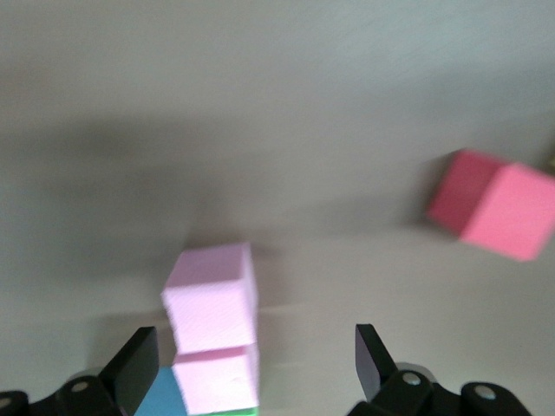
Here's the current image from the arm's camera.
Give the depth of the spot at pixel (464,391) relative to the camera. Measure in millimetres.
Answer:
About 99 mm from the camera.
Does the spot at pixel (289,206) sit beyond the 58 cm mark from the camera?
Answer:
Nope
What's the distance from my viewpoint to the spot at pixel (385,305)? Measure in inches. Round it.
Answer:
Close to 13 in.
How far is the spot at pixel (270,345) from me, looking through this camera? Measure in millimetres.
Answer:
It's about 343 mm away.
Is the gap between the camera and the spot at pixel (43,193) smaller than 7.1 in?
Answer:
Nope
